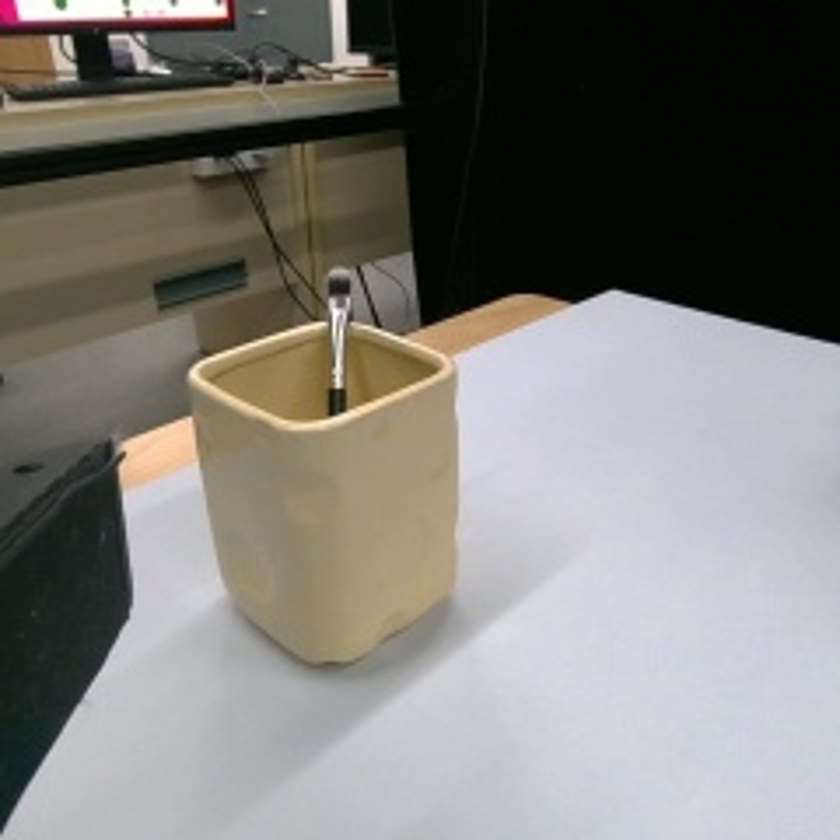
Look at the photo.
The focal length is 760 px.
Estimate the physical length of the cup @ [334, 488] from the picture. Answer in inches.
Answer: ~5.4 inches
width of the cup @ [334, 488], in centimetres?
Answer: ~9.7 centimetres
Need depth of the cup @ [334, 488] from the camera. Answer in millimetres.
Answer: ~251 millimetres
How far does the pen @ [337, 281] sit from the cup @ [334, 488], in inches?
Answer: ~4.1 inches
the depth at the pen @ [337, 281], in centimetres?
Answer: ~31.7 centimetres
